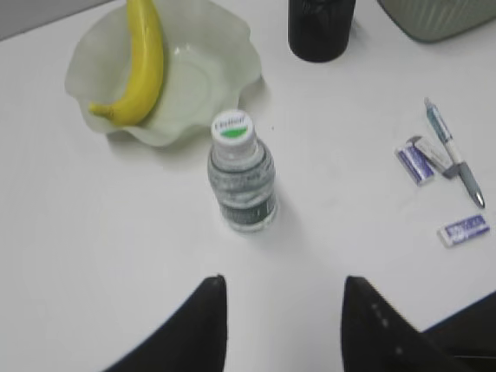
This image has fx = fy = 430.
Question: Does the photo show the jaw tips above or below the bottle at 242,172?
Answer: below

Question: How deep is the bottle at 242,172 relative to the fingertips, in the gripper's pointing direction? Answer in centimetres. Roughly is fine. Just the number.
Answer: 22

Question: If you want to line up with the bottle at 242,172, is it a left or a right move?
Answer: left

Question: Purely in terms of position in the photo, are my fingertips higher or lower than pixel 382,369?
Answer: higher

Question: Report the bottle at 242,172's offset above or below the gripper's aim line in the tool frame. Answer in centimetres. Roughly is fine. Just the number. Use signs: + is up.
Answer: -3

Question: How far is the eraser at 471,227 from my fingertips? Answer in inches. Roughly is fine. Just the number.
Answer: 15

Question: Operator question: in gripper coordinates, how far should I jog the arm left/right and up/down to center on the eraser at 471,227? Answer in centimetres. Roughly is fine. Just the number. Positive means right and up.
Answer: (20, -12)

